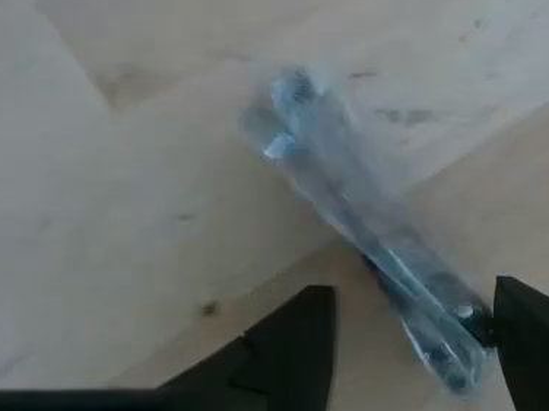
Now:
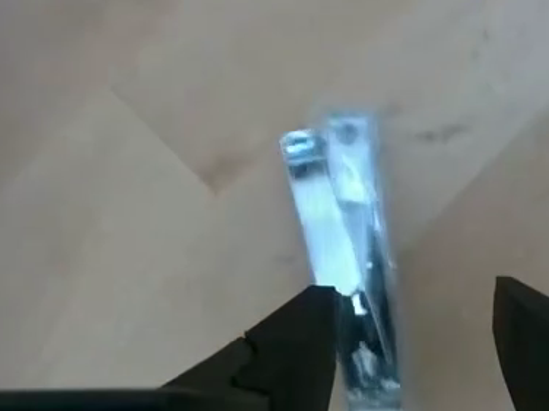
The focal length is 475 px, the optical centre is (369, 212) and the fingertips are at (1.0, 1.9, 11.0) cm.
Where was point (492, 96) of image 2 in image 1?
[473, 90]
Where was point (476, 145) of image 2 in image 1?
[444, 138]
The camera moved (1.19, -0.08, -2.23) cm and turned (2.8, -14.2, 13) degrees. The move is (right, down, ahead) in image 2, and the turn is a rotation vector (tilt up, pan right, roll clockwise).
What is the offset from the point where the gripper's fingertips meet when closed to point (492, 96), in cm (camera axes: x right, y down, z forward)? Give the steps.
Match in image 1: (473, 90)
Lens distortion: small
With the camera's turn undone = (473, 90) rotated by (-2.8, 14.2, -13) degrees = (572, 70)
Parallax in x = 572 - 492 = 80 px
Pixels from centre = 572 - 369 = 203 px
Depth = (focal length * move right - pixels from centre * move ahead) / parallax = (475 * 1.19 - 203 * (-2.23)) / 80 = (565.25 - (-452.69)) / 80 = 1017.94 / 80 = 12.7 cm
Right of the camera = (x - centre x) * depth / focal length = (492 - 369) * 12.7 / 475 = 3.3 cm
Down from the camera = (y - centre y) * depth / focal length = (96 - 212) * 12.7 / 475 = -3.1 cm
Offset = (right, down, depth) - fingertips = (3.3, -3.1, 12.7) - (1.0, 1.9, 11.0) = (2.3, -5.0, 1.7) cm
Between the fingers? no
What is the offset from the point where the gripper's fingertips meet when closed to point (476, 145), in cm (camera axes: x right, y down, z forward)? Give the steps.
Match in image 1: (444, 138)
Lens distortion: small
With the camera's turn undone = (444, 138) rotated by (-2.8, 14.2, -13) degrees = (552, 128)
Parallax in x = 552 - 476 = 76 px
Pixels from centre = 552 - 369 = 183 px
Depth = (focal length * move right - pixels from centre * move ahead) / parallax = (475 * 1.19 - 183 * (-2.23)) / 76 = (565.25 - (-408.09)) / 76 = 973.34 / 76 = 12.8 cm
Right of the camera = (x - centre x) * depth / focal length = (476 - 369) * 12.8 / 475 = 2.9 cm
Down from the camera = (y - centre y) * depth / focal length = (145 - 212) * 12.8 / 475 = -1.8 cm
Offset = (right, down, depth) - fingertips = (2.9, -1.8, 12.8) - (1.0, 1.9, 11.0) = (1.9, -3.7, 1.8) cm
Between the fingers? no
